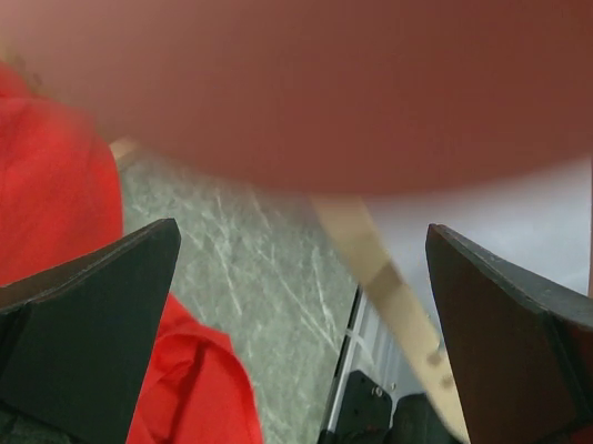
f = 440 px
Which direction and how far sideways to align the fingertips with the garment at x=42, y=188, in mm?
left: 183 mm
Distance the end effector must still advance to draw even with the garment at x=42, y=188, in mm?
99 mm
